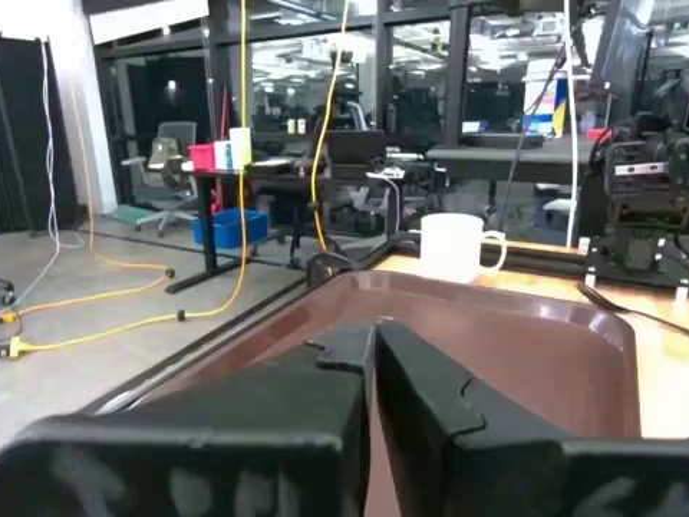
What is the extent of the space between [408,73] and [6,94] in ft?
10.616

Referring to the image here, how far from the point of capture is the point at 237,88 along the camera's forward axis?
4.050 m

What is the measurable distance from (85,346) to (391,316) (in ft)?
6.804

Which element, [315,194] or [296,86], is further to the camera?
[296,86]

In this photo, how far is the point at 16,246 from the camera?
12.185 feet

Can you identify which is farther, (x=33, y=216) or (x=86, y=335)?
(x=33, y=216)

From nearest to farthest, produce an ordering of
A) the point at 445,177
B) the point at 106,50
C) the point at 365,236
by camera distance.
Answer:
the point at 445,177, the point at 365,236, the point at 106,50

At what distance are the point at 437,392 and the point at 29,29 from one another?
510.6 centimetres

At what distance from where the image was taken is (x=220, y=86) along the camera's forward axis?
4065mm

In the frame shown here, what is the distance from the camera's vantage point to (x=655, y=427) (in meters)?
0.385

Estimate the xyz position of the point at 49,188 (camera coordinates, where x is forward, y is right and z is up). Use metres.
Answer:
(4.018, -2.657, 0.627)

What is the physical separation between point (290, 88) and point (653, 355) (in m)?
3.863

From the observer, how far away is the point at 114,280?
300.1cm

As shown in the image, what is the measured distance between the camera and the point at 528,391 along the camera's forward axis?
1.410 ft

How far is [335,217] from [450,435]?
12.893 feet

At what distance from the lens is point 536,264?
73.5 centimetres

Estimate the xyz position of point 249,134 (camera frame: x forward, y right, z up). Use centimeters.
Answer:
(238.8, -49.7, 64.2)

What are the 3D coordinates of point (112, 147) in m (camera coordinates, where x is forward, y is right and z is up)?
(4.639, -2.385, 1.143)

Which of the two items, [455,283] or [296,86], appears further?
[296,86]

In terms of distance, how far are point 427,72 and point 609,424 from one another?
3426 mm

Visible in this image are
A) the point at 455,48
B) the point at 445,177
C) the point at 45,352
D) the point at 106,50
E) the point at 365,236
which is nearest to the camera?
the point at 445,177

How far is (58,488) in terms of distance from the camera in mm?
33

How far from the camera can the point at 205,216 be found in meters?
3.026
